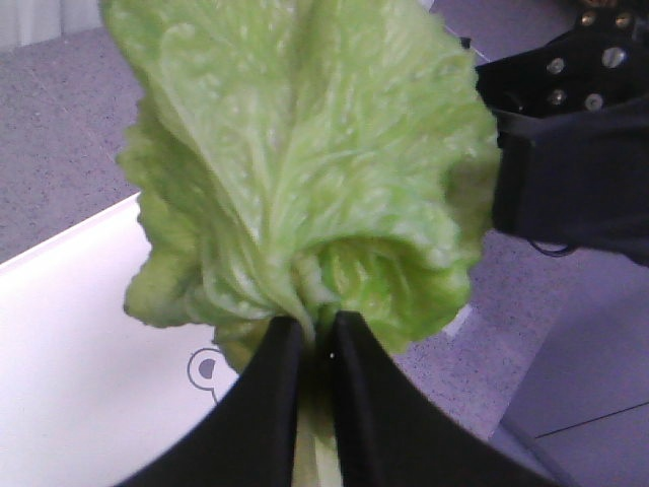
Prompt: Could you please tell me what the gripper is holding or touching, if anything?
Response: It appears to be holding a leafy green piece that looks like lettuce.

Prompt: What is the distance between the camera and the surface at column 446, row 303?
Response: 12.1 cm

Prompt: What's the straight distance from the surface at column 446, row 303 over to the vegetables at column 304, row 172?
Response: 4.7 cm

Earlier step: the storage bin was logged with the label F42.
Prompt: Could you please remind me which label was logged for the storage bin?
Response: The label was F42.

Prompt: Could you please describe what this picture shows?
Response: A leafy green piece that looks like lettuce is in front of the camera between dark gripper fingers, with a white board on a speckled grey surface behind it and a dark mechanical part with screws at the right.

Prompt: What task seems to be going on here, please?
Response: The gripper seems to be picking up or moving a leafy green.

